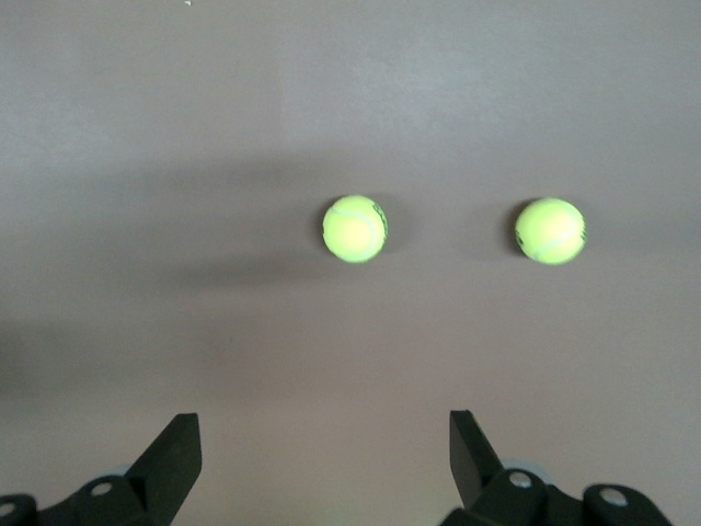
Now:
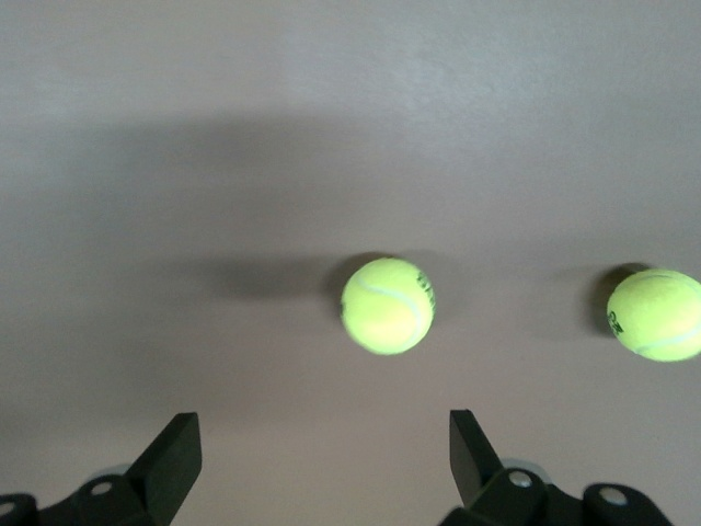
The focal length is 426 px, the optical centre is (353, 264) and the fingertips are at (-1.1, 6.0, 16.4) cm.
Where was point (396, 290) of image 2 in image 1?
[357, 212]
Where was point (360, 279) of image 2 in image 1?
[334, 208]
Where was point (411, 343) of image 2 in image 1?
[371, 251]
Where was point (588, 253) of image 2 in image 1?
[499, 191]
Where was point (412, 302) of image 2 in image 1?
[369, 221]
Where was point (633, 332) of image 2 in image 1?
[529, 242]
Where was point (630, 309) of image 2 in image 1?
[526, 226]
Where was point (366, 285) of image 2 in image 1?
[338, 211]
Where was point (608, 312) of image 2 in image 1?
[515, 233]
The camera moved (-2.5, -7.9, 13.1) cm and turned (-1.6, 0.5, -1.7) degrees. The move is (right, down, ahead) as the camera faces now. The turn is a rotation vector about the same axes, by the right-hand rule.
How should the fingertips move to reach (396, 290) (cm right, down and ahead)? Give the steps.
Match in image 1: (357, 212)
Lens distortion: small
Corrected for the turn = (357, 212) rotated by (1.6, -0.5, 1.7) degrees = (355, 200)
Parallax in y = 200 − 290 = -90 px
Pixels from centre = 200 − 264 = -64 px
Depth = (focal length × move down − pixels from centre × move ahead) ÷ parallax = (426 × (-7.9) − (-64) × 13.1) ÷ (-90) = (-3365.4 − (-838.4)) ÷ (-90) = -2527 ÷ (-90) = 28.1 cm
Right of the camera = (x − centre x) × depth ÷ focal length = (396 − 353) × 28.1 ÷ 426 = 2.8 cm
Down from the camera = (y − centre y) × depth ÷ focal length = (290 − 264) × 28.1 ÷ 426 = 1.7 cm
From the fingertips = (right, down, depth) − fingertips = (2.8, 1.7, 28.1) − (-1.1, 6.0, 16.4) = (3.9, -4.3, 11.7) cm
Between the fingers? no
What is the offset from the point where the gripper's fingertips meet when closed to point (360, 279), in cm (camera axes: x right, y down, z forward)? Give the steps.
Match in image 1: (334, 208)
Lens distortion: small
Corrected for the turn = (334, 208) rotated by (1.6, -0.5, 1.7) degrees = (332, 195)
Parallax in y = 195 − 279 = -84 px
Pixels from centre = 195 − 264 = -69 px
Depth = (focal length × move down − pixels from centre × move ahead) ÷ parallax = (426 × (-7.9) − (-69) × 13.1) ÷ (-84) = (-3365.4 − (-903.9)) ÷ (-84) = -2461.5 ÷ (-84) = 29.3 cm
Right of the camera = (x − centre x) × depth ÷ focal length = (360 − 353) × 29.3 ÷ 426 = 0.5 cm
Down from the camera = (y − centre y) × depth ÷ focal length = (279 − 264) × 29.3 ÷ 426 = 1.0 cm
From the fingertips = (right, down, depth) − fingertips = (0.5, 1.0, 29.3) − (-1.1, 6.0, 16.4) = (1.6, -5.0, 12.9) cm
Between the fingers? no
